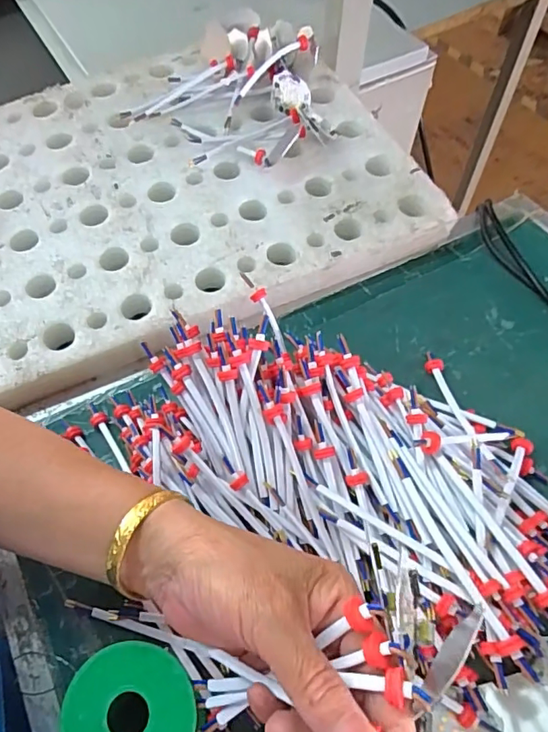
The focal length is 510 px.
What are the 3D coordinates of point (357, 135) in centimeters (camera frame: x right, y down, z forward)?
(8.2, -23.3, 56.4)

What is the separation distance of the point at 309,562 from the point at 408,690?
6.1cm

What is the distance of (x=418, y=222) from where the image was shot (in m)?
0.51

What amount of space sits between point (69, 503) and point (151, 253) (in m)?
0.28

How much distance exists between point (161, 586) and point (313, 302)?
1.056ft

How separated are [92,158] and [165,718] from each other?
504 millimetres

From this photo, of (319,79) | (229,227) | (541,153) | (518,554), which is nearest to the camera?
(518,554)

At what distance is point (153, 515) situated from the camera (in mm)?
235

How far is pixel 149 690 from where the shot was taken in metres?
0.24

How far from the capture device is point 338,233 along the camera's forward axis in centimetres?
49.6

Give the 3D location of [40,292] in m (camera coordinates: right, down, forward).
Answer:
(-0.209, -0.065, 0.443)

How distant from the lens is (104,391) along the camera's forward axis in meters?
0.42

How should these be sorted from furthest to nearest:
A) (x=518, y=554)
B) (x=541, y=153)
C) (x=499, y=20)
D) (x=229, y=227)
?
1. (x=499, y=20)
2. (x=541, y=153)
3. (x=229, y=227)
4. (x=518, y=554)

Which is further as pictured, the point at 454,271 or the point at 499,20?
the point at 499,20

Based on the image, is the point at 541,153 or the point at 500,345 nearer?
the point at 500,345

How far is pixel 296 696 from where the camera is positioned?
0.19 metres

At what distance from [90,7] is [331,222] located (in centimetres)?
74.1

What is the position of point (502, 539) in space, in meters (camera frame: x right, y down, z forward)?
(0.132, 0.103, 0.308)

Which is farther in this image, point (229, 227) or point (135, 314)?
point (229, 227)

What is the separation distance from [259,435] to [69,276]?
0.805 feet

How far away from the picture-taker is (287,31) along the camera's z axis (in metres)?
0.59

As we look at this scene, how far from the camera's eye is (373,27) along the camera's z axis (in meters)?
0.70

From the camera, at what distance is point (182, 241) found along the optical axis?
1.574ft
